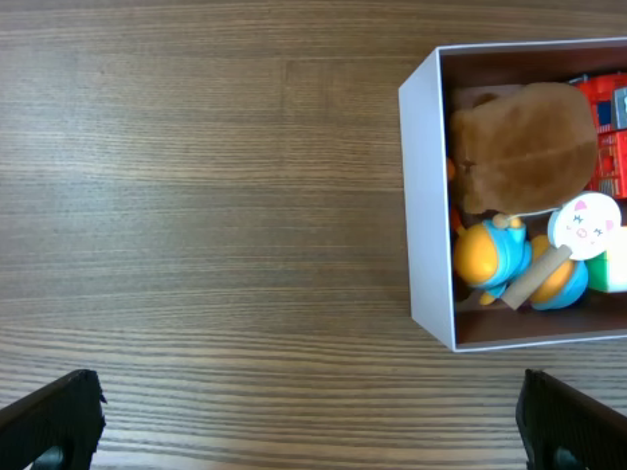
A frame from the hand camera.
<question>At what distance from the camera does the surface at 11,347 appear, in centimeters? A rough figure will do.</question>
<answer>35cm</answer>
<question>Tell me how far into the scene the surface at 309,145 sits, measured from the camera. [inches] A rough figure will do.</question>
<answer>14in</answer>
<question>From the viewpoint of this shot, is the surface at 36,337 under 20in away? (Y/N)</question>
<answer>Y</answer>
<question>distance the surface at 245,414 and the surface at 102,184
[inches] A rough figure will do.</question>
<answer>9in</answer>
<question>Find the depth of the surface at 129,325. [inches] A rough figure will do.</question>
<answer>14in</answer>
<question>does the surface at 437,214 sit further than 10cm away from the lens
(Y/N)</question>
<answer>Y</answer>
